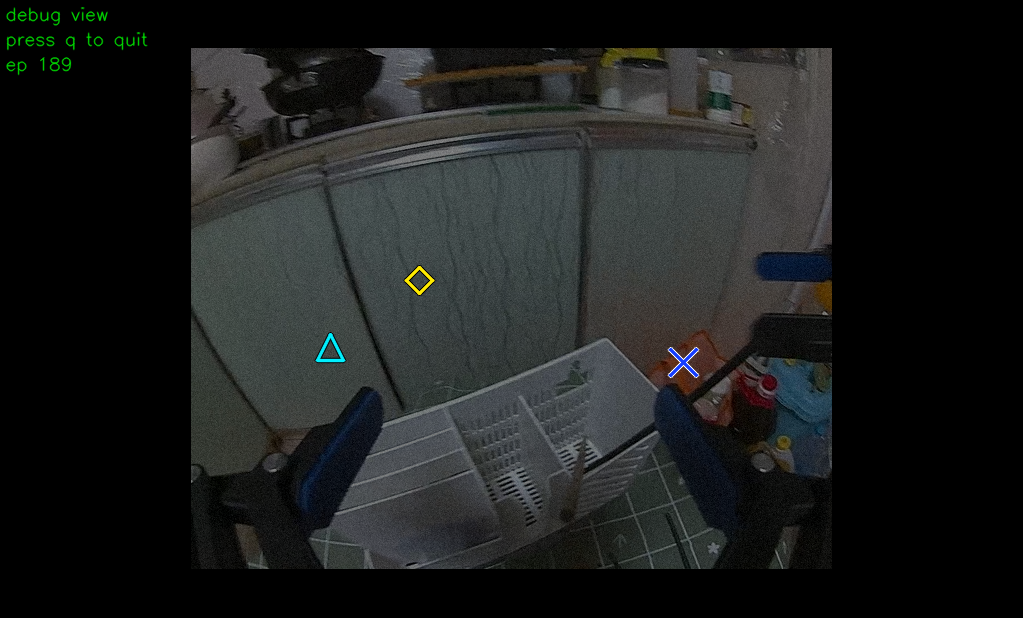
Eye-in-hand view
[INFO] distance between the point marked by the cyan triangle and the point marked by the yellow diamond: 26 centimeters
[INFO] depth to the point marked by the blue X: 73 centimeters
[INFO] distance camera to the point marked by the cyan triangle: 67 centimeters
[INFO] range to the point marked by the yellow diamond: 63 centimeters
